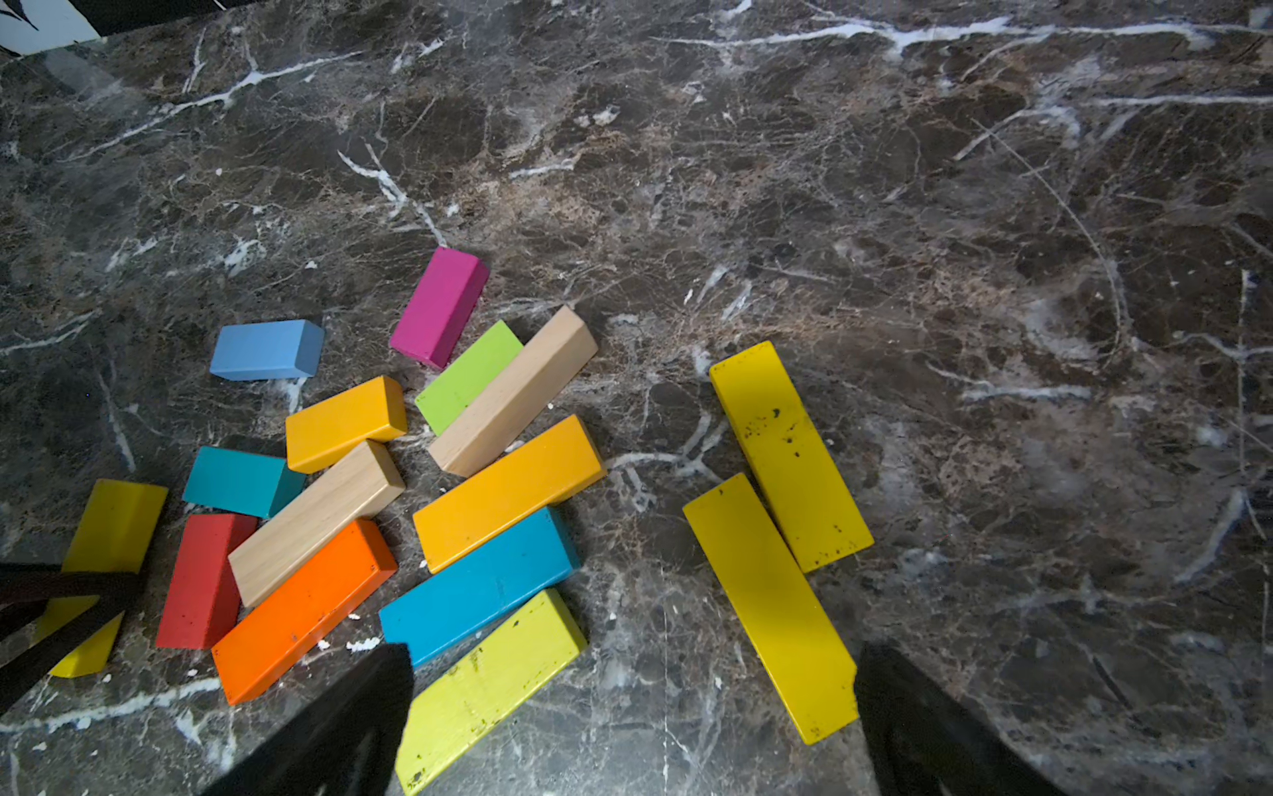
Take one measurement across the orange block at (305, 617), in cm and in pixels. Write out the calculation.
Physical size ≈ 3.2 cm
Opposite edges: (279, 587), (323, 636)
Size in the image = √((323 - 279)² + (636 - 587)²) = 66 px
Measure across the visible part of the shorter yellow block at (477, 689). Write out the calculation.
Physical size ≈ 2.9 cm
Opposite edges: (455, 664), (503, 719)
Size in the image = √((503 - 455)² + (719 - 664)²) = 73 px
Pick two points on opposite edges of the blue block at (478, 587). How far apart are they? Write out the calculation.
Physical size ≈ 3.0 cm
Opposite edges: (461, 558), (497, 618)
Size in the image = √((497 - 461)² + (618 - 558)²) = 70 px
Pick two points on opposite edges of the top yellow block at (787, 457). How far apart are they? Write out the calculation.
Physical size ≈ 3.1 cm
Opposite edges: (754, 474), (822, 440)
Size in the image = √((822 - 754)² + (474 - 440)²) = 76 px
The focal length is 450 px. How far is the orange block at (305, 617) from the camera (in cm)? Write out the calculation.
Distance from the camera = focal length · physical size / size in the image = 450 · 3.2 / 66 = 21.8 cm
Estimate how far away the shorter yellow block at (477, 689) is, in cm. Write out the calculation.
Distance from the camera = focal length · physical size / size in the image = 450 · 2.9 / 73 = 17.9 cm
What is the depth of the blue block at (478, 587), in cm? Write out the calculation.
Distance from the camera = focal length · physical size / size in the image = 450 · 3.0 / 70 = 19.3 cm
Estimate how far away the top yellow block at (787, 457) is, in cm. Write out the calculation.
Distance from the camera = focal length · physical size / size in the image = 450 · 3.1 / 76 = 18.4 cm
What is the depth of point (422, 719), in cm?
19.0
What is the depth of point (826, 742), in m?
0.172
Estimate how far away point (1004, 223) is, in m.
0.213
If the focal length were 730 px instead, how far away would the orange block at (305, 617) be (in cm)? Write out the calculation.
Distance from the camera = focal length · physical size / size in the image = 730 · 3.2 / 66 = 35.4 cm
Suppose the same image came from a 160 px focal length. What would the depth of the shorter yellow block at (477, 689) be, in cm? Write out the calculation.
Distance from the camera = focal length · physical size / size in the image = 160 · 2.9 / 73 = 6.4 cm
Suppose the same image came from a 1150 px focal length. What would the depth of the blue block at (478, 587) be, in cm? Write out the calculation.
Distance from the camera = focal length · physical size / size in the image = 1150 · 3.0 / 70 = 49.3 cm
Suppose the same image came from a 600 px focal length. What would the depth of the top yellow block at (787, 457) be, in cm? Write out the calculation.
Distance from the camera = focal length · physical size / size in the image = 600 · 3.1 / 76 = 24.5 cm
